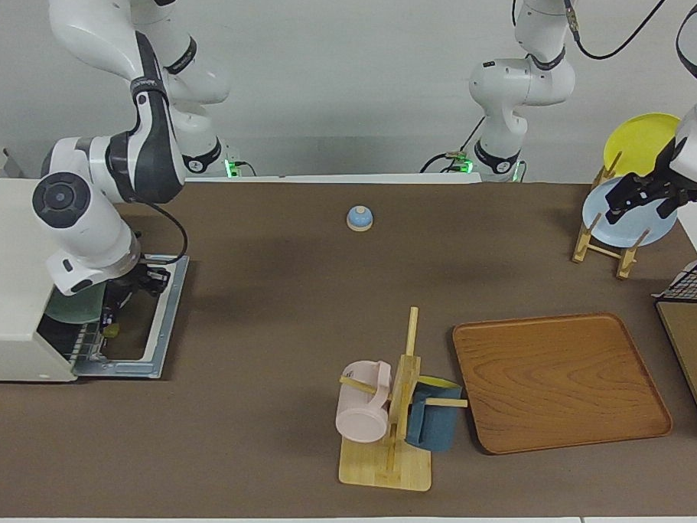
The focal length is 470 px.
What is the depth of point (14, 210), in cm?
89.5
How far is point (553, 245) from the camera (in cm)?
113.0
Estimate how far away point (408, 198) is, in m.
1.22
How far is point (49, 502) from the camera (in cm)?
78.9
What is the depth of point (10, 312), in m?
0.76
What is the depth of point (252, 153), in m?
1.94
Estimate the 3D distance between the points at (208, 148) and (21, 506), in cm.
88.2
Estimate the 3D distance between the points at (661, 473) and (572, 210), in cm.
62.5
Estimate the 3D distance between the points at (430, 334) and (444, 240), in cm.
26.5
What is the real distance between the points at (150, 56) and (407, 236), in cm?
66.9
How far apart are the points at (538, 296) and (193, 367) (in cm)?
75.0
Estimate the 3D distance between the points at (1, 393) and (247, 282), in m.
0.51
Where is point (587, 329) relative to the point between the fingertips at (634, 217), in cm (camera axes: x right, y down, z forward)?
3.8, 21.0, 22.6
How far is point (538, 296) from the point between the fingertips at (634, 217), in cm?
31.5
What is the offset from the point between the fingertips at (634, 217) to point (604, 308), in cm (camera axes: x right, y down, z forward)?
9.4, 16.7, 26.1
